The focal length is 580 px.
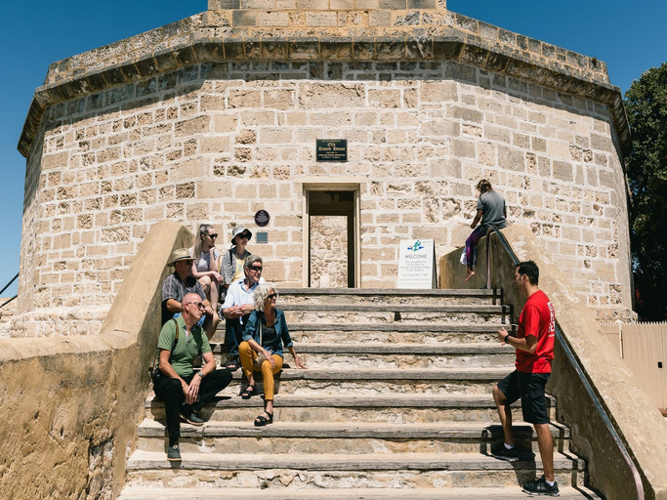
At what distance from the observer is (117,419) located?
4128 mm

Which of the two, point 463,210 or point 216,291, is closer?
point 216,291

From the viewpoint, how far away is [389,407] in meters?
4.83

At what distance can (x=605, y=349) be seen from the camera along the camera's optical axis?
470 cm

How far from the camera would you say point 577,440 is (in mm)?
4509

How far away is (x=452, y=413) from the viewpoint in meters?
4.83

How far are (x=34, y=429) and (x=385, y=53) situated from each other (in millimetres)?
8253

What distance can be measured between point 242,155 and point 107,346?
5.91 m

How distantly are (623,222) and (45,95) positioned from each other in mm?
12092

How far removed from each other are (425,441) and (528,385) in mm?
908

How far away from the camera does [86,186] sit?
10.5 m

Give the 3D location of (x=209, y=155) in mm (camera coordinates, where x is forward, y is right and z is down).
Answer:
(9467, -2029, -1541)

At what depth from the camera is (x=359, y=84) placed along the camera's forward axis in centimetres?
976

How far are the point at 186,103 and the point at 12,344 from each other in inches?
295

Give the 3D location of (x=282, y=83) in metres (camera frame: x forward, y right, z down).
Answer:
(9.70, -0.85, -2.78)

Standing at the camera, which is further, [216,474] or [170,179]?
[170,179]

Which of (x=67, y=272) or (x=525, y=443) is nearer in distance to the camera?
(x=525, y=443)

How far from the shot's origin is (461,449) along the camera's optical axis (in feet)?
14.9

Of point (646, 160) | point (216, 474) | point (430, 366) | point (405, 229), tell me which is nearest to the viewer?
point (216, 474)

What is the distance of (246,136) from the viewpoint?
9.56m

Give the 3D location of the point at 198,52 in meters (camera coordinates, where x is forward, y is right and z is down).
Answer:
(9.61, -2.24, -3.28)

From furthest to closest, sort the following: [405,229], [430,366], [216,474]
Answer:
1. [405,229]
2. [430,366]
3. [216,474]

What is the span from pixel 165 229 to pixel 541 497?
4404 mm
